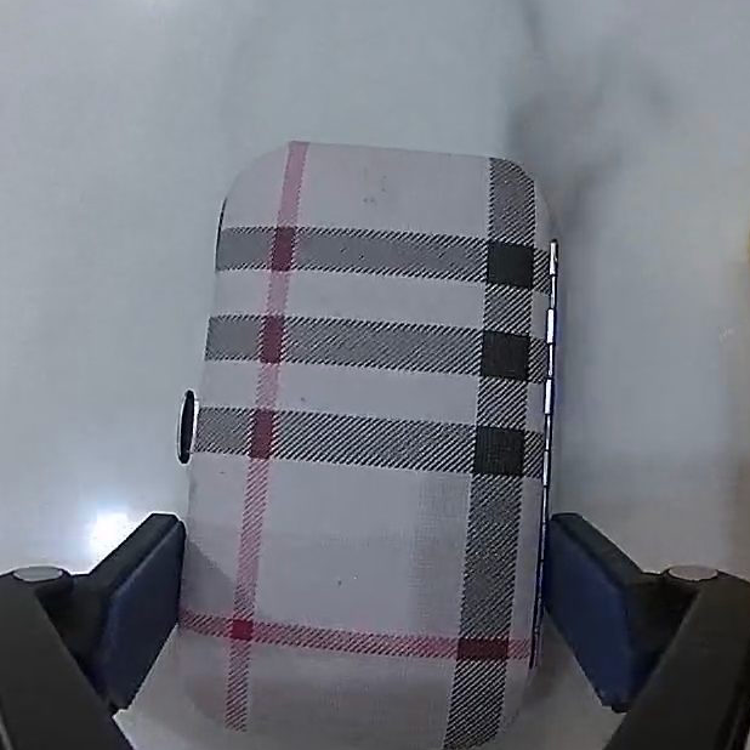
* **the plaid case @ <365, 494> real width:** 5cm
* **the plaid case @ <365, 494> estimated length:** 9cm
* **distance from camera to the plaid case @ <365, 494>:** 13cm
